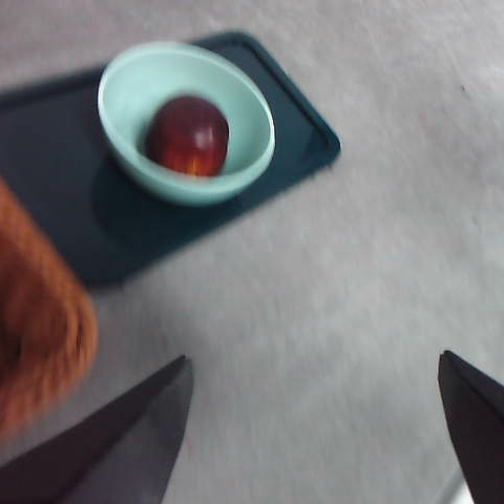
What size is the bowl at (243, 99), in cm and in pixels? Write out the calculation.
True size ≈ 12.5 cm
Opposite edges: (118, 55), (248, 185)
Size in the image = √((248 - 118)² + (185 - 55)²) = 184 px
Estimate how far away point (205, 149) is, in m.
0.338
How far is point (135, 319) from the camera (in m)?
0.316
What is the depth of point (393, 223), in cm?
45.0
